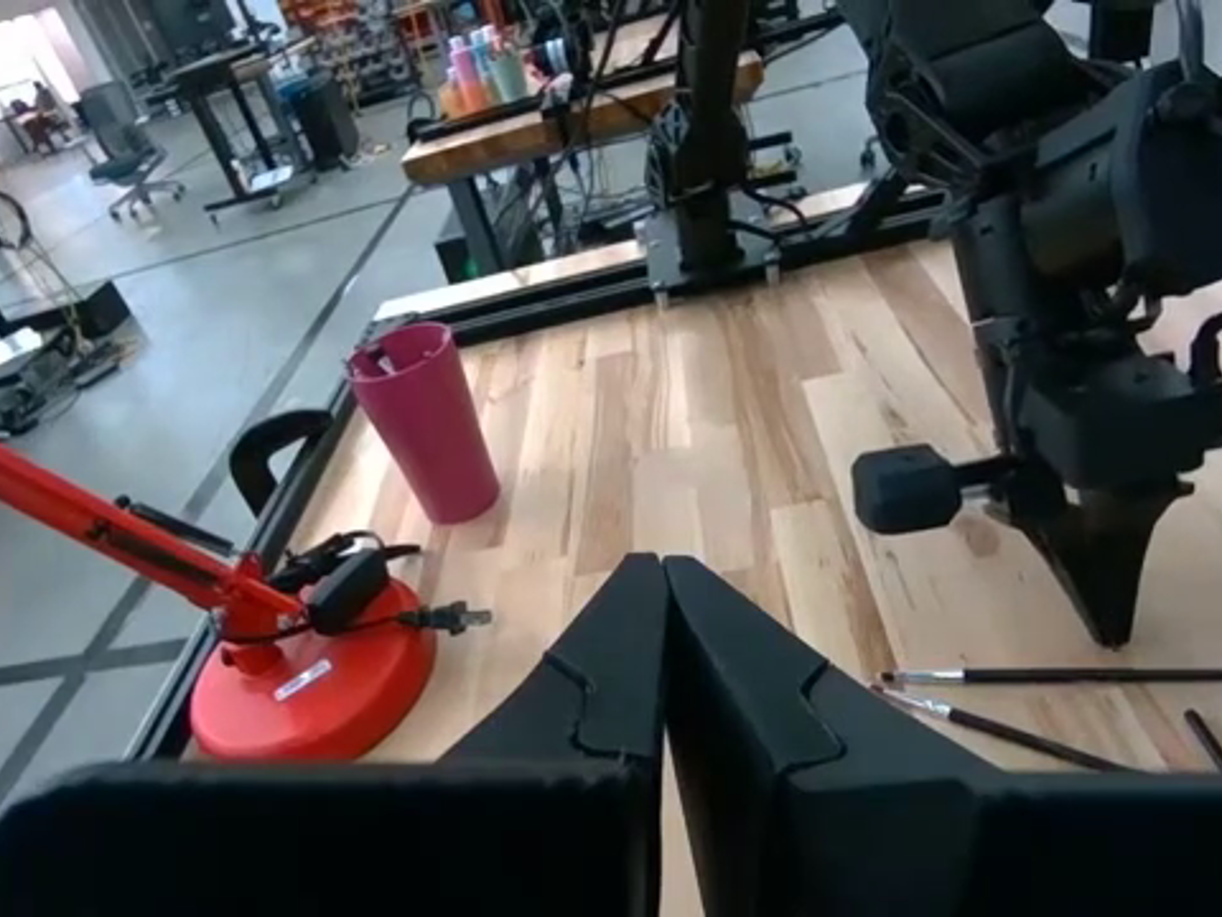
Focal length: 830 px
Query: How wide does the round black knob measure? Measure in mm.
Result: 47 millimeters
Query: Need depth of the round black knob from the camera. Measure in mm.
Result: 383 millimeters
